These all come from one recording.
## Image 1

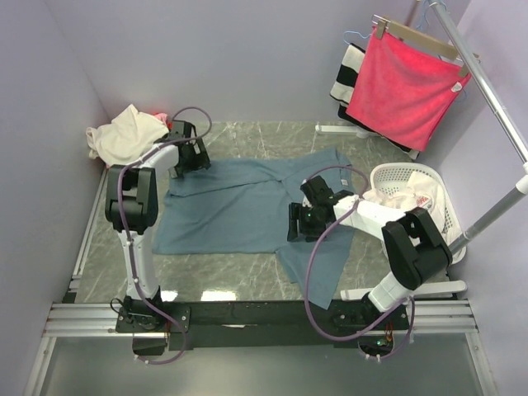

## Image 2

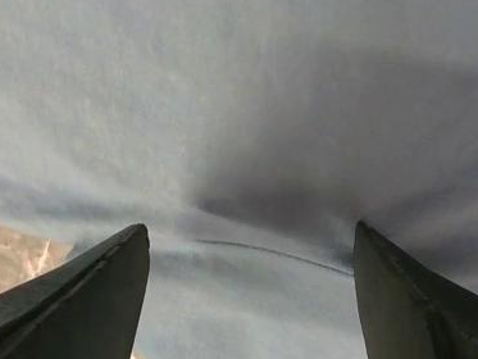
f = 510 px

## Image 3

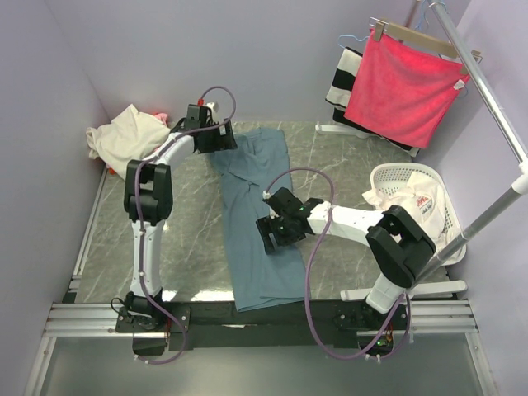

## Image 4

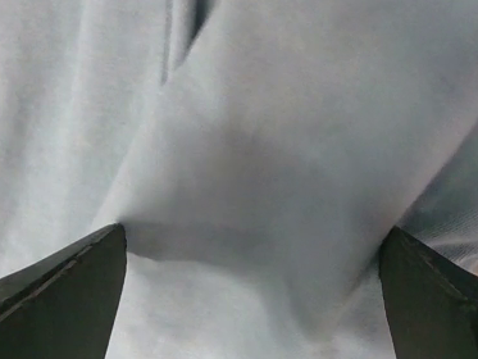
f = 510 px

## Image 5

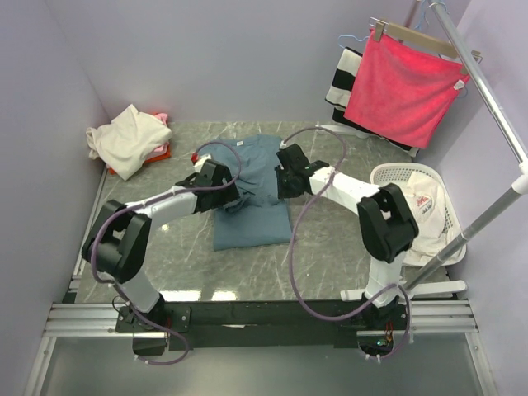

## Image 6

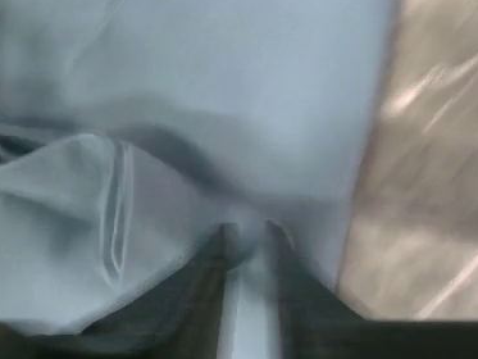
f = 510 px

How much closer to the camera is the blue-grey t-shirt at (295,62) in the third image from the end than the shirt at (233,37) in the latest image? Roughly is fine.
5 centimetres.
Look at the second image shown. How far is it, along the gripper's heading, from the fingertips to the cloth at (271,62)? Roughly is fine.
2 centimetres.
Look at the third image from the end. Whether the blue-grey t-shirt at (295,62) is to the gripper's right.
Yes.
